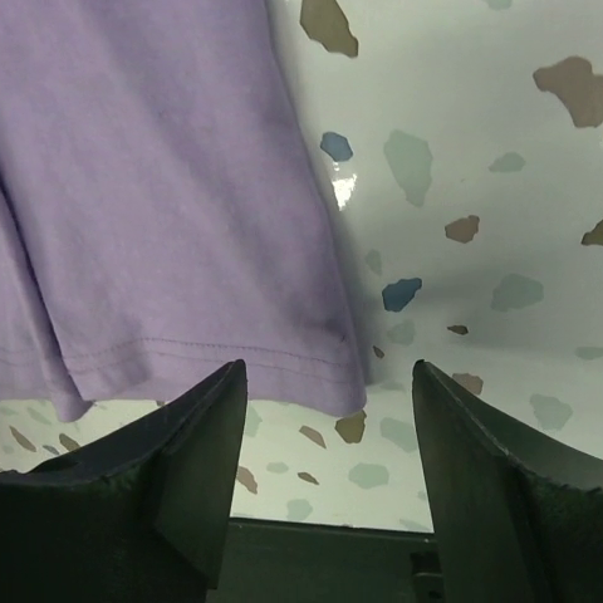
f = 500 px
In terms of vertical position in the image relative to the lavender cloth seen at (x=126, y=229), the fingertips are further down.
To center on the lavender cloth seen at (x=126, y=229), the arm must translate left.
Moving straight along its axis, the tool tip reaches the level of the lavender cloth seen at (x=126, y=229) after 5.5 centimetres.
